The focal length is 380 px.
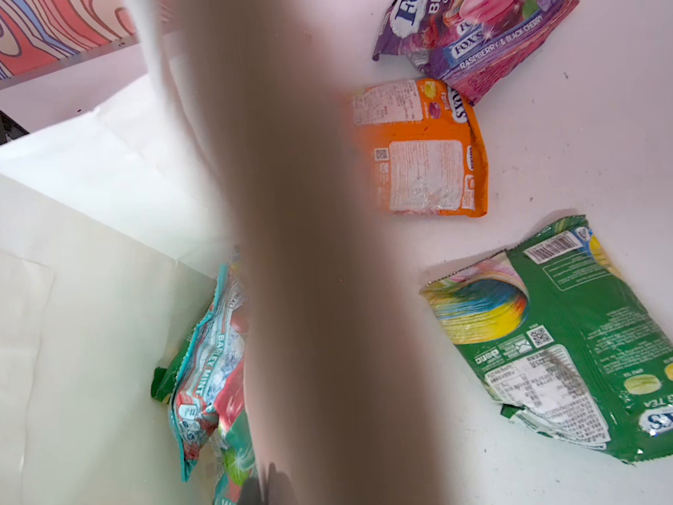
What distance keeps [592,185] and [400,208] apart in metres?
0.15

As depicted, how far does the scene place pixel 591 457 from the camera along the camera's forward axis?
31.1 cm

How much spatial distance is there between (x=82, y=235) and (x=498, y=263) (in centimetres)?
30.6

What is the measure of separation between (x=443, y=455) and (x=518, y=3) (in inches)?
14.23

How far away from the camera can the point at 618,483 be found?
0.999ft

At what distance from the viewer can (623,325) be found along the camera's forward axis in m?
0.30

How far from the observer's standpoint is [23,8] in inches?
18.38

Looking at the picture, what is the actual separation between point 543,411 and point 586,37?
1.018 ft

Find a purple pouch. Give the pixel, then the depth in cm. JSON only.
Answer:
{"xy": [473, 20], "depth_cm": 37.4}

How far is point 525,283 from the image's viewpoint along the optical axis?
0.32 metres

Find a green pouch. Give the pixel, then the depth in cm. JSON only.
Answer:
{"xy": [587, 346], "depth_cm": 30.0}

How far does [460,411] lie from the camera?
328mm

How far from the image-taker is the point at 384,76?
423 mm

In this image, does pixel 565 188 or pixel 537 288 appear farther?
pixel 565 188

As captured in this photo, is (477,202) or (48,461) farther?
(477,202)

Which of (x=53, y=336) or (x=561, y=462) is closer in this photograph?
(x=53, y=336)

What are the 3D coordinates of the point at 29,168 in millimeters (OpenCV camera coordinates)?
(-153, -40, 167)

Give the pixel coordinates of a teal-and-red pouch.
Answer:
(206, 375)

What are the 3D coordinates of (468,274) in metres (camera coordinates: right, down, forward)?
(0.103, 0.018, 0.342)

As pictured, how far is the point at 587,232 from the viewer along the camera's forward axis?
1.134 feet

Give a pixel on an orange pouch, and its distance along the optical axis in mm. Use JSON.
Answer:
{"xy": [423, 150], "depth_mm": 360}
